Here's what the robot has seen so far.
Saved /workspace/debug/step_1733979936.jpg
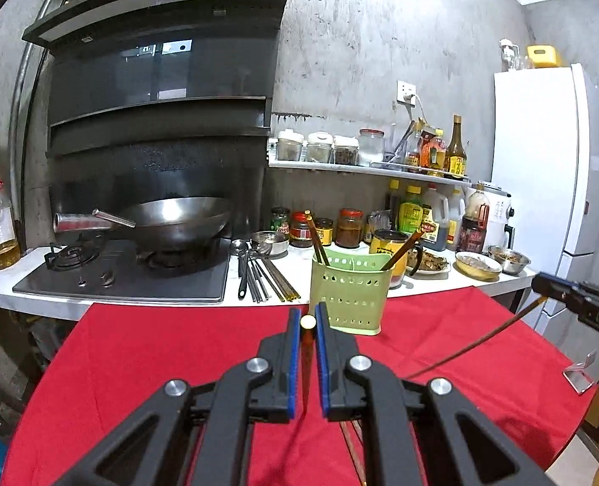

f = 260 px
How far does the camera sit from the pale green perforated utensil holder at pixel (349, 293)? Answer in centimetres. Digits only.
42.5
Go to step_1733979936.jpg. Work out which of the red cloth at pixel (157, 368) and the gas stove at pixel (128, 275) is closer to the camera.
red cloth
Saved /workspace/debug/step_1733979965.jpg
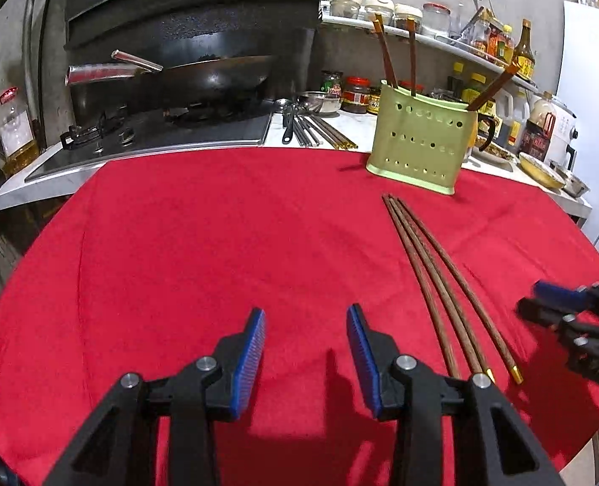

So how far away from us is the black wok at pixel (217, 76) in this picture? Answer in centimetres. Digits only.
41.1
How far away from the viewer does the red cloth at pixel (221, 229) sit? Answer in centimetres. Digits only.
24.4
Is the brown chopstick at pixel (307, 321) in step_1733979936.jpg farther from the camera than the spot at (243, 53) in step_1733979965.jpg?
No
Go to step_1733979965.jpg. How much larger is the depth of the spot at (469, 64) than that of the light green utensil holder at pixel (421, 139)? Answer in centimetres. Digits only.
28.2
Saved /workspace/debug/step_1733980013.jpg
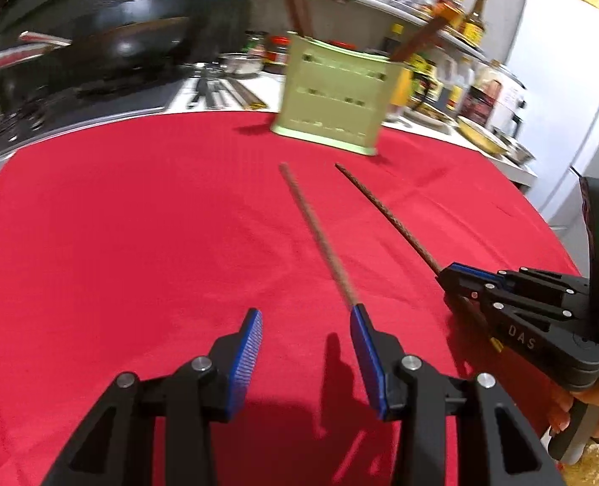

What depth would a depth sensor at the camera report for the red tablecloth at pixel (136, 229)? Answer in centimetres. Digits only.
17.1
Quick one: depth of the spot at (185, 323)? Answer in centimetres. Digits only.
13.4
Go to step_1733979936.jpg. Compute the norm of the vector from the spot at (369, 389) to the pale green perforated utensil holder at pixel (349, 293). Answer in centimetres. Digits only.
36.8
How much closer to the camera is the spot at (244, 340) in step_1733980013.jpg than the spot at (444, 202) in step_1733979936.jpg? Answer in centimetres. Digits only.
82.0
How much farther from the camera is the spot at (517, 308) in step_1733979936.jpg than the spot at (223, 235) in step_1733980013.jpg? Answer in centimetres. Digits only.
61.5
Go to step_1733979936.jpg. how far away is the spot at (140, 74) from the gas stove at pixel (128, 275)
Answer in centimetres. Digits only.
64.4
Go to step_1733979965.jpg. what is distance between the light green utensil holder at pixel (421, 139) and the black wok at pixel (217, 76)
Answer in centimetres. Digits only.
38.8
